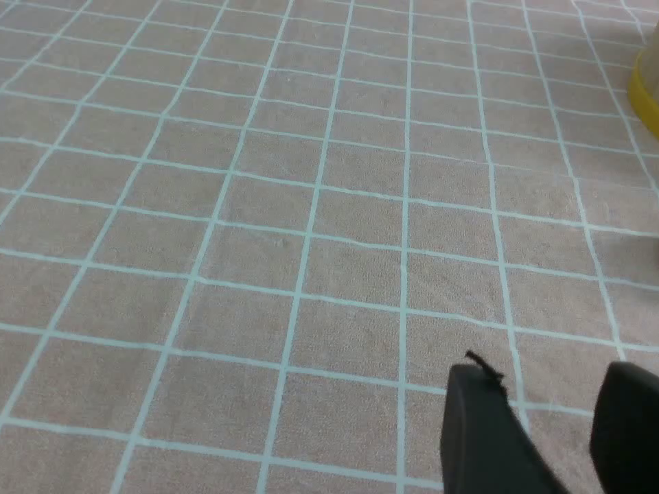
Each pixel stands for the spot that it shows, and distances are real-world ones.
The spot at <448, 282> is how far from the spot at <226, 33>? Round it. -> 28 cm
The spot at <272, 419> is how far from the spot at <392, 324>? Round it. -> 7 cm
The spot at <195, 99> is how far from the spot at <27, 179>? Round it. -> 12 cm
